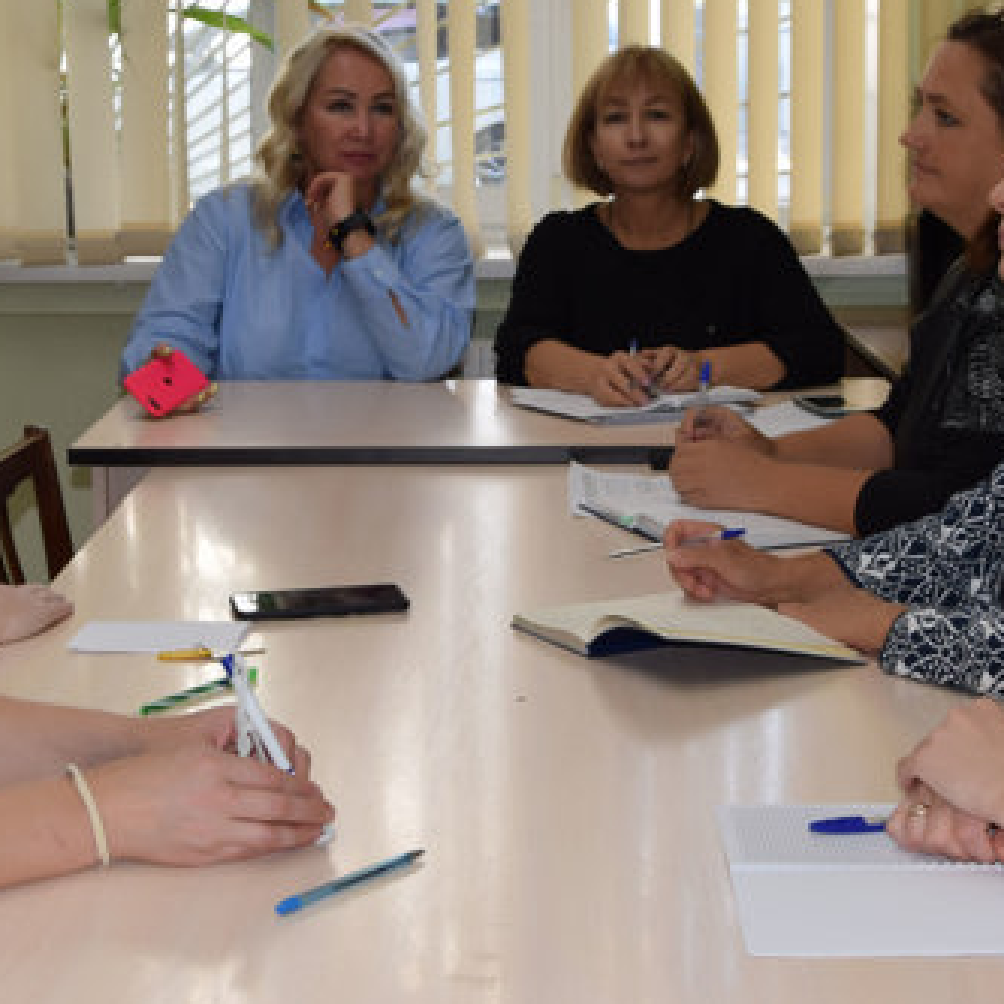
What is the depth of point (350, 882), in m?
1.433
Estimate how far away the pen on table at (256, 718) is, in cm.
154.9
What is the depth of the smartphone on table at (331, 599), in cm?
219.1
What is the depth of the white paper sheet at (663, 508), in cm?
271.2
